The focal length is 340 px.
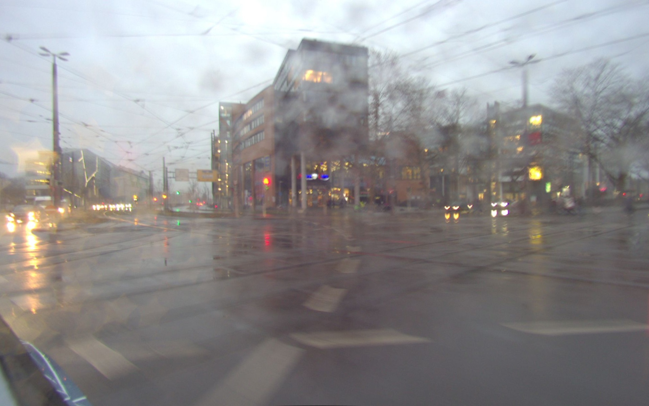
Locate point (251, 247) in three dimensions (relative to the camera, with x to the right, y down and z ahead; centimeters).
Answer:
(-215, 140, 1063)

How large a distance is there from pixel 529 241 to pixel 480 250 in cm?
281

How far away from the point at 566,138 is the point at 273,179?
45338mm

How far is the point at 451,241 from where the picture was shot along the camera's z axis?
441 inches

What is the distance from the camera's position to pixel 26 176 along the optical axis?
18.9 m

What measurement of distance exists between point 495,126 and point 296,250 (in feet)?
213

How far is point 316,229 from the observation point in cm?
1721

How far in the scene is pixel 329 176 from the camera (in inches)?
2711

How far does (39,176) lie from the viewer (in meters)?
19.3

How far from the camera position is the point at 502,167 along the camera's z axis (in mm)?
75111

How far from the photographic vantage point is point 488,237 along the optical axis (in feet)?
40.7

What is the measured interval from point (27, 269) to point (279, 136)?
6124 cm

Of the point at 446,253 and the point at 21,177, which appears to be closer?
the point at 446,253

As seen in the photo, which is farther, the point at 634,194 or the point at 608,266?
the point at 634,194

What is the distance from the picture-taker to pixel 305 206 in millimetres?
56206

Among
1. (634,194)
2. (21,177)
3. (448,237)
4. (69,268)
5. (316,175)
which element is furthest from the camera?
(316,175)

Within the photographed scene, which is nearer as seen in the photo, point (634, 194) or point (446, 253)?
point (446, 253)

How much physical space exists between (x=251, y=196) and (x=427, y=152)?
3955cm

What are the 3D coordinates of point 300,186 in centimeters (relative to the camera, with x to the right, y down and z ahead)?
(-371, -289, 6632)

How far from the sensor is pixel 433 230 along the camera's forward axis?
598 inches

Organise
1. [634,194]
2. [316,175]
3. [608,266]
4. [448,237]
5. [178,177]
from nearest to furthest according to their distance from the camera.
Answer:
1. [608,266]
2. [448,237]
3. [634,194]
4. [178,177]
5. [316,175]

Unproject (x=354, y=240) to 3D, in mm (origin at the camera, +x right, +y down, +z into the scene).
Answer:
(1264, 1355, 12085)

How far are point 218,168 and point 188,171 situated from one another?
5.31m
